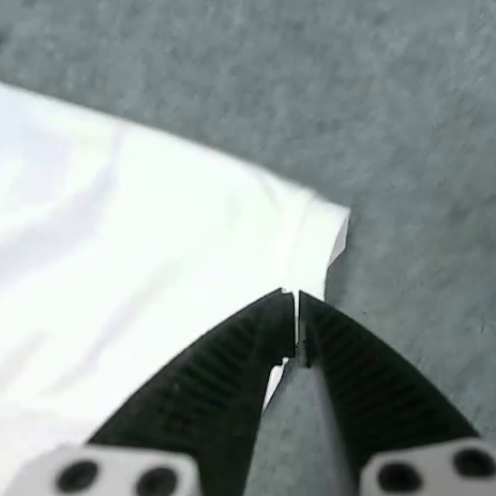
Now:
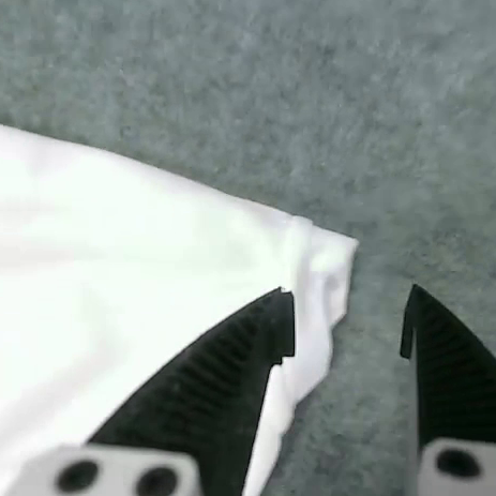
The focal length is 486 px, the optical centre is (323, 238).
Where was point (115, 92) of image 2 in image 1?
[141, 59]
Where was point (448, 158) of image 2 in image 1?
[394, 106]
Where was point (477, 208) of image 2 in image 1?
[418, 145]
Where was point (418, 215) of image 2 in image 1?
[373, 151]
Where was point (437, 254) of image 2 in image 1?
[389, 181]
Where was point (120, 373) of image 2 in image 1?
[150, 273]
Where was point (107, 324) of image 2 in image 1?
[139, 234]
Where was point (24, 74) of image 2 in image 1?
[74, 46]
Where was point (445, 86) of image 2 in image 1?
[389, 51]
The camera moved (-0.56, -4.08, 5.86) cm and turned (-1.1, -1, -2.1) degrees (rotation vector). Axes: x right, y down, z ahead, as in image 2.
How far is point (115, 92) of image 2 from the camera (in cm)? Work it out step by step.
Match in image 1: (141, 59)
Lens distortion: small
Without the rotation = (141, 59) rotated by (1.1, 1, 2.1) degrees = (156, 43)
Disparity in y = 43 − 92 = -49 px
Pixels from centre = 43 − 238 = -195 px
Depth = (focal length × move down − pixels from centre × move ahead) ÷ disparity = (486 × (-4.08) − (-195) × 5.86) ÷ (-49) = (-1982.88 − (-1142.7)) ÷ (-49) = -840.18 ÷ (-49) = 17.1 cm
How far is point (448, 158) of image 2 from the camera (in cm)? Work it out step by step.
Match in image 1: (394, 106)
Lens distortion: small
Without the rotation = (394, 106) rotated by (1.1, 1, 2.1) degrees = (408, 98)
Disparity in y = 98 − 158 = -60 px
Pixels from centre = 98 − 238 = -140 px
Depth = (focal length × move down − pixels from centre × move ahead) ÷ disparity = (486 × (-4.08) − (-140) × 5.86) ÷ (-60) = (-1982.88 − (-820.4)) ÷ (-60) = -1162.48 ÷ (-60) = 19.4 cm
